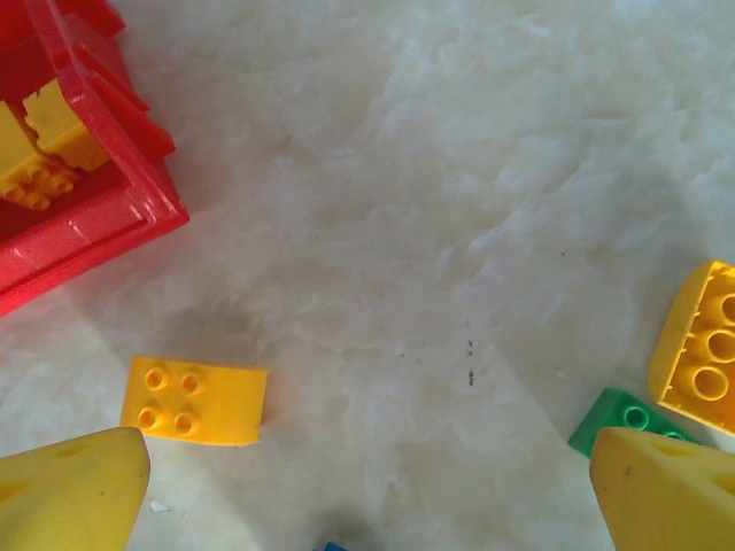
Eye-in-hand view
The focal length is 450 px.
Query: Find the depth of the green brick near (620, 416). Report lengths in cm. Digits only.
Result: 17.9
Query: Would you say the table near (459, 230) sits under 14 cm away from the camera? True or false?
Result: false
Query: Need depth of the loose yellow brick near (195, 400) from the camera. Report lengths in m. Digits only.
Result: 0.185
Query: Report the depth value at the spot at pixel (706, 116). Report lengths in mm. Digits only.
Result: 216
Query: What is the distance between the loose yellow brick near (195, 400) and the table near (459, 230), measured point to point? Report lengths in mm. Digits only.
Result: 142
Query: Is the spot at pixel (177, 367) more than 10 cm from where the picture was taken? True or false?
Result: true
